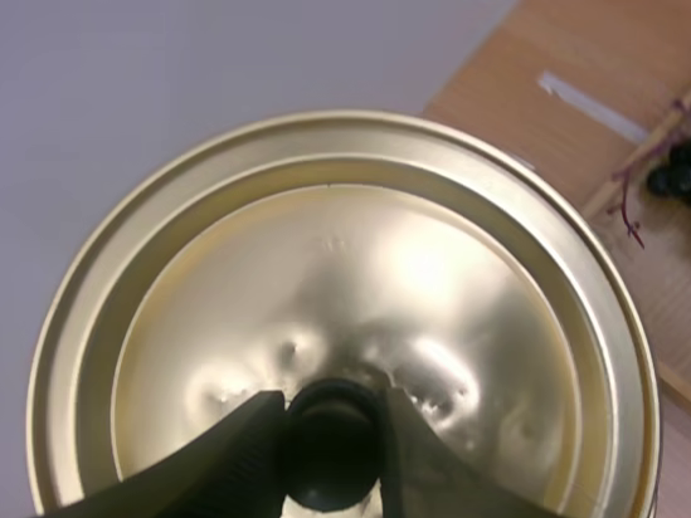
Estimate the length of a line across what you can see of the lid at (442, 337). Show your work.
True span ≈ 16.0 cm
Edges: (58, 294), (651, 361)
Apparent span = sqrt((651 - 58)^2 + (361 - 294)^2) = 597 px
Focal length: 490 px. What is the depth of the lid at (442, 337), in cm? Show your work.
Depth = focal length * true span / apparent span = 490 * 16.0 / 597 = 13.1 cm
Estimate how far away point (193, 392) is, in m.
0.14
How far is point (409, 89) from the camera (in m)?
0.37
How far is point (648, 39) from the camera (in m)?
0.35
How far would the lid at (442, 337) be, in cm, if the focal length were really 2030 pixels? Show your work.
Depth = focal length * true span / apparent span = 2030 * 16.0 / 597 = 54.4 cm
